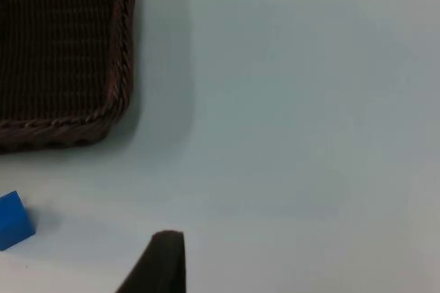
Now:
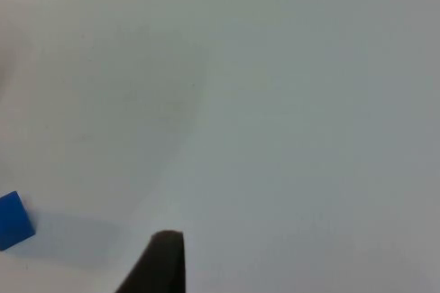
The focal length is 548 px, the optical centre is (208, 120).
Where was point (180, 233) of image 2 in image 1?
[181, 234]
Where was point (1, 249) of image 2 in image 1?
[1, 249]
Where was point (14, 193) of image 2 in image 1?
[14, 192]
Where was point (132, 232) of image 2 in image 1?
[132, 231]
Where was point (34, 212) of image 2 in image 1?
[34, 212]
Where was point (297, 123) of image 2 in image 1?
[297, 122]
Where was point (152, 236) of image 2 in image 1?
[153, 236]
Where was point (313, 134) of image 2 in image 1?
[313, 134]
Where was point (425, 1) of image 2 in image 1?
[425, 1]
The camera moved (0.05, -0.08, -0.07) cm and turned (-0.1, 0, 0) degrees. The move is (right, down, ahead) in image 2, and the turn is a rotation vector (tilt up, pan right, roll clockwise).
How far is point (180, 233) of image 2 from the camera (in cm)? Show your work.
Same point in image 1: (181, 234)
Lens distortion: small
Without the rotation = (181, 234) rotated by (0.1, 0, 0) degrees = (181, 233)
Shift in x = 181 - 180 = 1 px, too small to triangulate
Estimated depth ≈ 41.4 cm
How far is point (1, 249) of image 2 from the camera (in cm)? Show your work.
Same point in image 1: (1, 249)
Lens distortion: small
Without the rotation = (1, 249) rotated by (0.1, 0, 0) degrees = (1, 248)
Shift in y = 248 - 249 = -1 px, too small to triangulate
Estimated depth ≈ 42.1 cm
